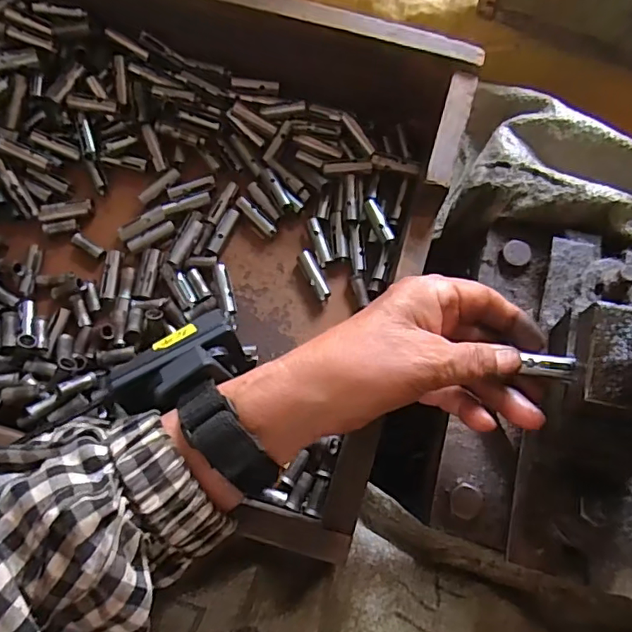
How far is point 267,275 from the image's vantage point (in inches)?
15.80

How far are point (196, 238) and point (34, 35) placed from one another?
20.0cm

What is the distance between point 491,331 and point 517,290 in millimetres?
81

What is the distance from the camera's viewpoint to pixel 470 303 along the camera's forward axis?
284 mm

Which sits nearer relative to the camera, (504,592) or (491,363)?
(491,363)

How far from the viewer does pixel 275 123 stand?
16.47 inches

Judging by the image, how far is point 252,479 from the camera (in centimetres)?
25.9

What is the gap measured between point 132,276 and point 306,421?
201mm

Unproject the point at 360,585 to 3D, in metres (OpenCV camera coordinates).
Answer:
(0.028, 0.167, 0.332)

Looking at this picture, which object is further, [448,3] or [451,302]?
[448,3]

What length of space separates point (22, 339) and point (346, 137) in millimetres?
276

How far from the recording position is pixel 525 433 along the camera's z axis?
1.044ft

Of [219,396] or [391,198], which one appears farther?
[391,198]

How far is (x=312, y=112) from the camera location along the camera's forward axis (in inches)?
16.39

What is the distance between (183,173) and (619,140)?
314mm

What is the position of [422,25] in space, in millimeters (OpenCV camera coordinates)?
(102, -278, 513)

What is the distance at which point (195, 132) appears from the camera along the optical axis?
40.8 cm

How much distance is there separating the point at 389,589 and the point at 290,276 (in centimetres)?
22.0

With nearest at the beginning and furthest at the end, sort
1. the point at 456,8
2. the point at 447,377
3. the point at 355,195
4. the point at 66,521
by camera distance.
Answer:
the point at 66,521
the point at 447,377
the point at 355,195
the point at 456,8

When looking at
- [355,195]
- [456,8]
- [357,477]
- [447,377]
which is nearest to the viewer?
[447,377]

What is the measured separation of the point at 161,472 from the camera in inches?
9.44

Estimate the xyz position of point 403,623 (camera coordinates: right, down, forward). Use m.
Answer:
(0.052, 0.184, 0.320)

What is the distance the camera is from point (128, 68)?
0.42 meters
